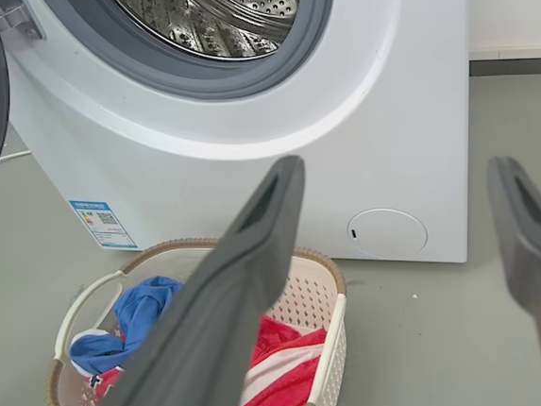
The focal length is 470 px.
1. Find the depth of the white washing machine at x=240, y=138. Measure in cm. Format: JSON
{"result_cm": 61.9}
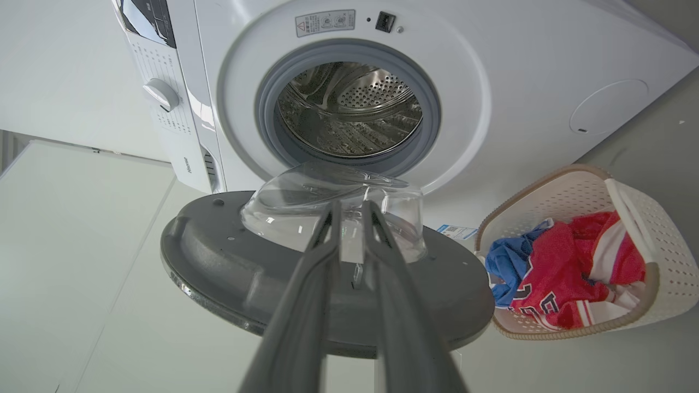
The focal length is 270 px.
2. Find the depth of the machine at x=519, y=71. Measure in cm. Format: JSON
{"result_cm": 37.5}
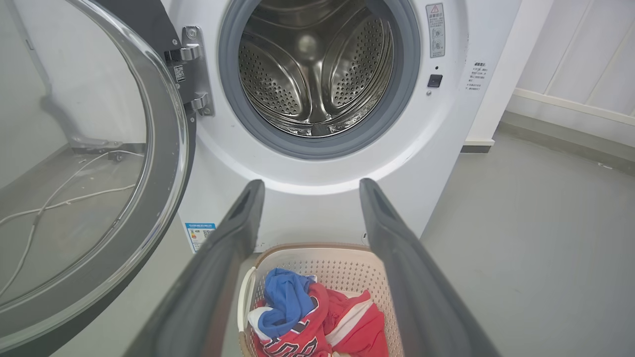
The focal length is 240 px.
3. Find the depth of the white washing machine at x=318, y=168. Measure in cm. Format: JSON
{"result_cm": 51.9}
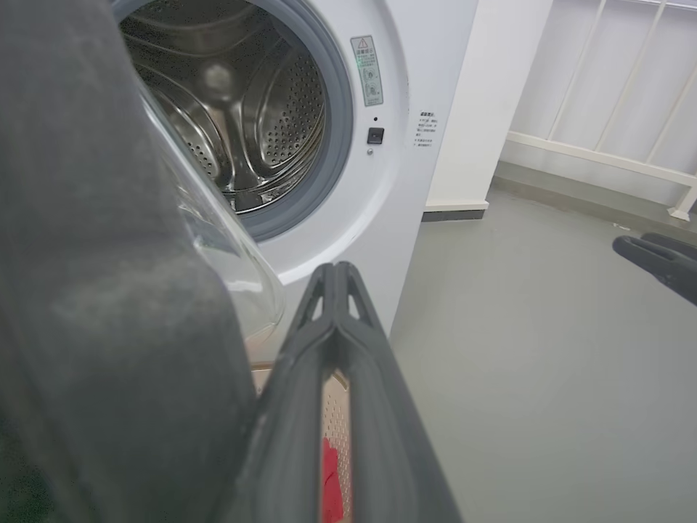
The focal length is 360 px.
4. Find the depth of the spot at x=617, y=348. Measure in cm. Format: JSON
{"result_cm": 90.5}
